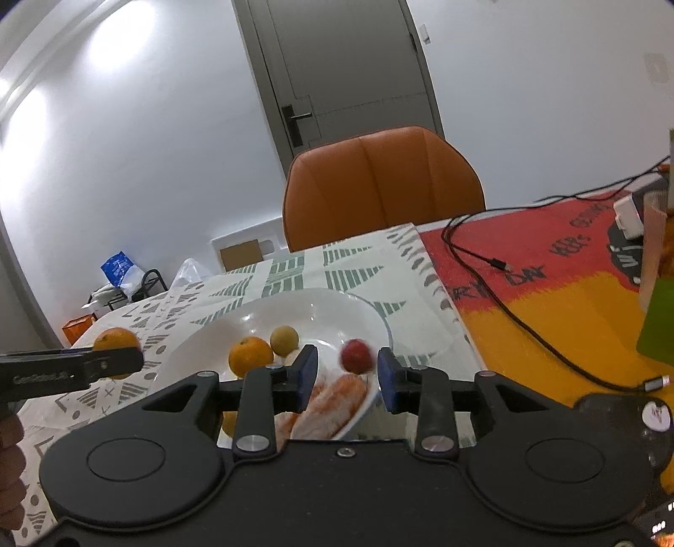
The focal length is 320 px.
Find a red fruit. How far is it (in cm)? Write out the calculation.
Position in the image: (356, 356)
Opposite edges: (340, 361), (371, 352)
Span in the image = √((371 − 340)² + (361 − 352)²) = 32 px
Real span ≈ 2.1 cm
Depth = focal length × real span ÷ span in the image = 320 × 2.1 ÷ 32 = 21.0 cm
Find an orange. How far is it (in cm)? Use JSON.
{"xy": [116, 342], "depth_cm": 17.8}
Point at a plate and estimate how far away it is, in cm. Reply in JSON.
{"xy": [295, 314], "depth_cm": 29.3}
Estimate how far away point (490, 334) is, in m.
0.241
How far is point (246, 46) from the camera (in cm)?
127.3
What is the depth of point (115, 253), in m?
1.712
